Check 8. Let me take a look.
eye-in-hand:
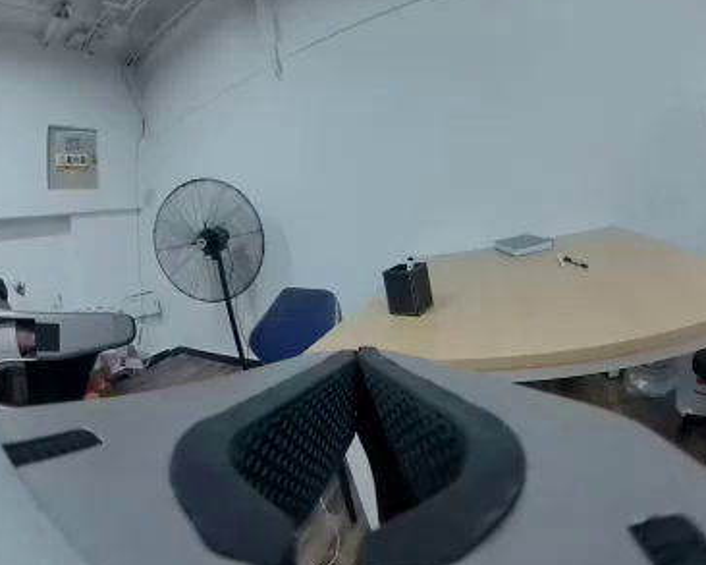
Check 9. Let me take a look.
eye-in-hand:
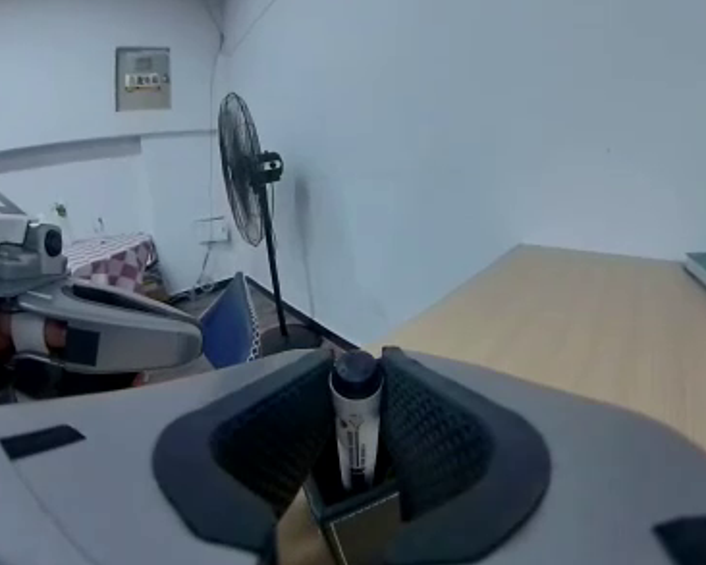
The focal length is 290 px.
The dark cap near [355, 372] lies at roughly 11 centimetres from the camera.
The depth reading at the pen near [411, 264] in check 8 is 70 centimetres.
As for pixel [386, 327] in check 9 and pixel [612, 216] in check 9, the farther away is pixel [386, 327] in check 9.
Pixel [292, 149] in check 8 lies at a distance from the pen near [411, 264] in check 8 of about 122 centimetres.
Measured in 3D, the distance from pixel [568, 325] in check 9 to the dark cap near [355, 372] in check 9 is 41 centimetres.
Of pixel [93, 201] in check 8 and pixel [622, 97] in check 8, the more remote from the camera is pixel [93, 201] in check 8.
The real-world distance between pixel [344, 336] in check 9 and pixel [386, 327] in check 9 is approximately 37 centimetres.
